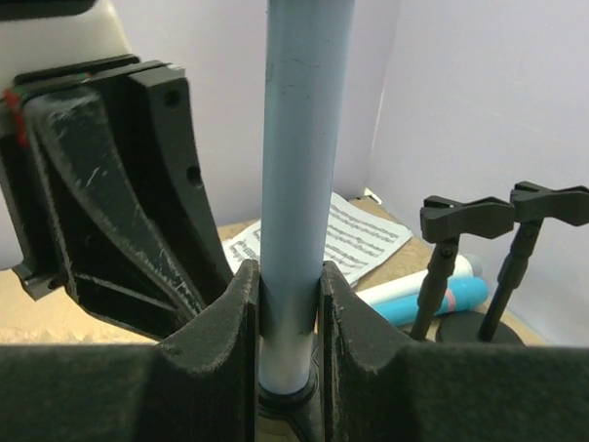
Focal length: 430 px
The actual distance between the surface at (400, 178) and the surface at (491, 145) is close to 21.1 cm.
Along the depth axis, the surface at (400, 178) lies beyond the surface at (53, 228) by 63.9 cm.
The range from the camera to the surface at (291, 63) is 9.4 cm.
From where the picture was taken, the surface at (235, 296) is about 10.7 cm away.
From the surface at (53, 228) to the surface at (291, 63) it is 12.0 cm.
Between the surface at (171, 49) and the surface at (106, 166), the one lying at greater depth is the surface at (171, 49).
